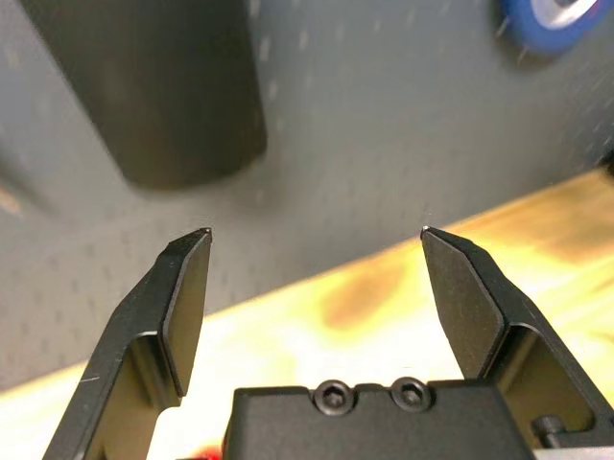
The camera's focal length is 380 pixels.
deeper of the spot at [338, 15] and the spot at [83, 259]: the spot at [83, 259]
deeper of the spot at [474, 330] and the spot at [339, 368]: the spot at [339, 368]
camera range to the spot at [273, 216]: 28.7 cm
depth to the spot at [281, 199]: 27.9 cm
